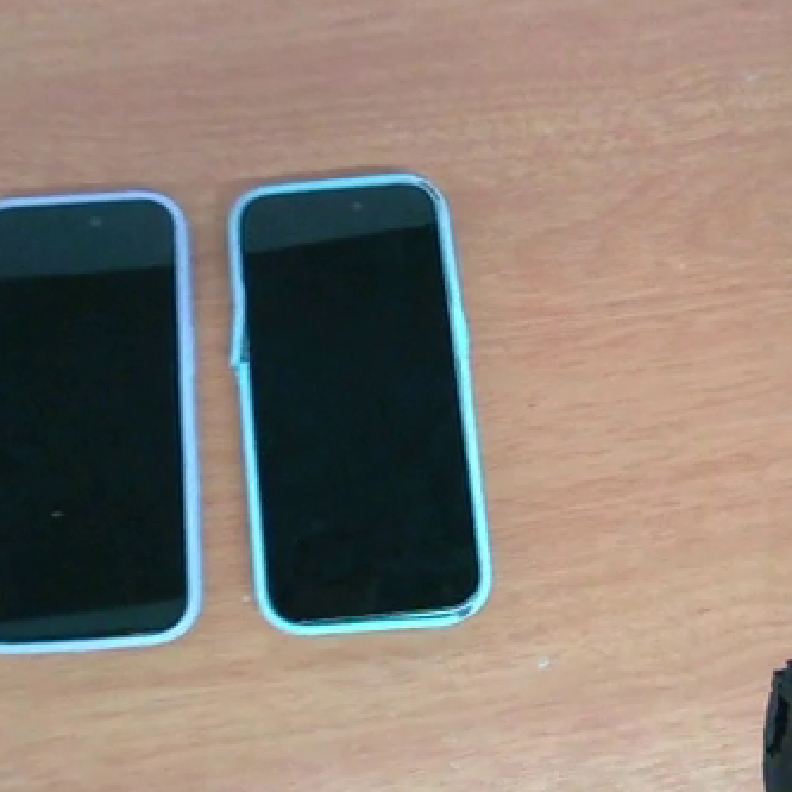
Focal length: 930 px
Horizontal direction for moving the phone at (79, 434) to the pale blue case at (374, 179)? (left/right)
a: right
b: left
Answer: a
Does 5 inches of forward motion overshoot the phone, in terms of where the gripper's fingertips end up?
a: Yes
b: No
Answer: b
If the robot picked up the phone and carried it over to the pale blue case at (374, 179), would it move up or down in the image?
a: down
b: up
Answer: b
